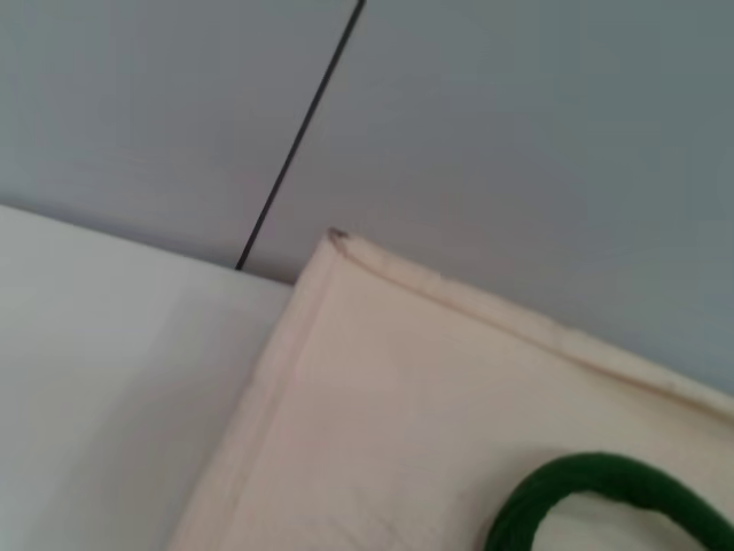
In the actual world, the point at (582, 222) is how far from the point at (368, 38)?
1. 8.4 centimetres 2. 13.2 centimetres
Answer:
2.
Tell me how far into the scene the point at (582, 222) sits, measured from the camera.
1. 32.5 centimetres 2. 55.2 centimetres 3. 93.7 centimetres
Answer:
1.
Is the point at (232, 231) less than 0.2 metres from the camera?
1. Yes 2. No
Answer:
2.
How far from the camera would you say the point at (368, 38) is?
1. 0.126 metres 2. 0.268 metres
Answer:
2.
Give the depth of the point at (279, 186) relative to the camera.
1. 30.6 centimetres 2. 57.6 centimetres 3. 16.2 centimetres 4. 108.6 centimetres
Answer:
1.
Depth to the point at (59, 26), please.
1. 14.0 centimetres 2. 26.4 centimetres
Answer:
2.
